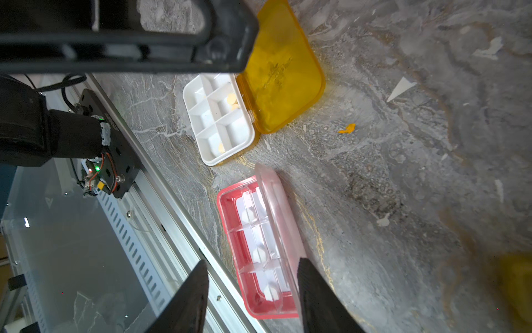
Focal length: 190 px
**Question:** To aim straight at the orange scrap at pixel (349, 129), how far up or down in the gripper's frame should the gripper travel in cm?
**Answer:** Up: 4.4 cm.

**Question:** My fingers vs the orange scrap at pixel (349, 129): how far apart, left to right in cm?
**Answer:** Right: 7.6 cm.

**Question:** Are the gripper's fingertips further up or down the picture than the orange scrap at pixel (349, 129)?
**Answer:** Down.

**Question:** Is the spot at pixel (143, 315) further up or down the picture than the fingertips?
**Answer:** Down.

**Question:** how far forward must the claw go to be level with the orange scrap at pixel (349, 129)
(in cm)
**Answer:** 8.6 cm.

